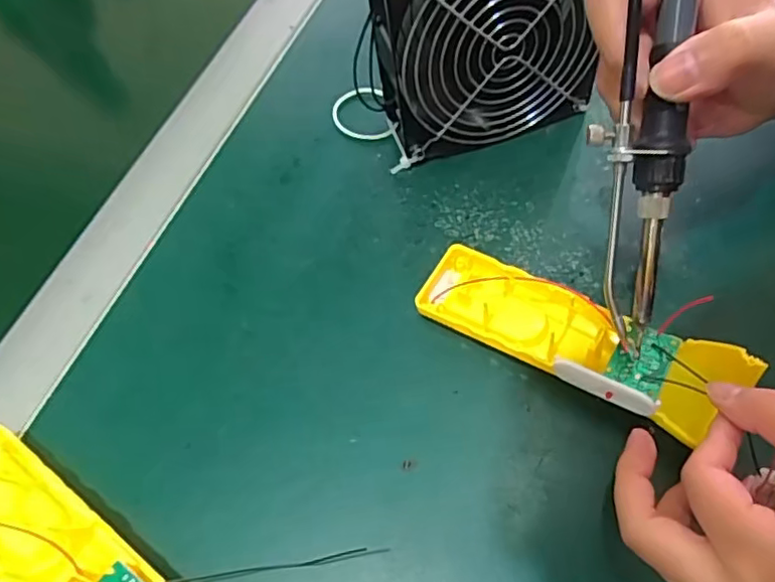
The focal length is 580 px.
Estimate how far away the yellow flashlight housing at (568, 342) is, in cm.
28.8
